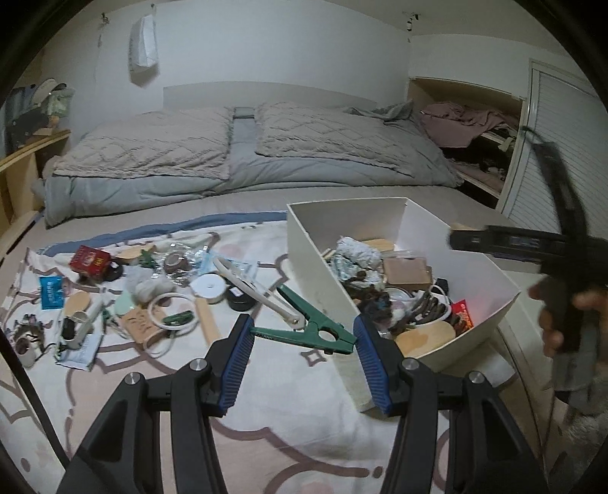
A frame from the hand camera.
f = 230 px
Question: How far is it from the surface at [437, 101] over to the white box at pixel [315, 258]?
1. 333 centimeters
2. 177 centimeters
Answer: 2

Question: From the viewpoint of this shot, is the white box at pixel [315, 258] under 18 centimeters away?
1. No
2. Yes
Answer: 1

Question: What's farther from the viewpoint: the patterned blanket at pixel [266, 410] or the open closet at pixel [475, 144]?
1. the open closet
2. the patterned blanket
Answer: 1

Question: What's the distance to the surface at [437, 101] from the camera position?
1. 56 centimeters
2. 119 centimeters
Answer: 2

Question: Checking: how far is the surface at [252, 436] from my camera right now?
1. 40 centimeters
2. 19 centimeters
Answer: 2

